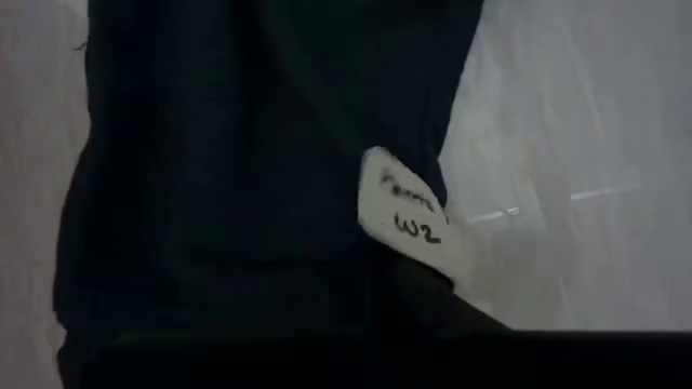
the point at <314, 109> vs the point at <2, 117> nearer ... The point at <314, 109>.
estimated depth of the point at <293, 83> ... 15.8 cm.
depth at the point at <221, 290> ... 15.5 cm.
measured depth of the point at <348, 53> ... 15.5 cm.
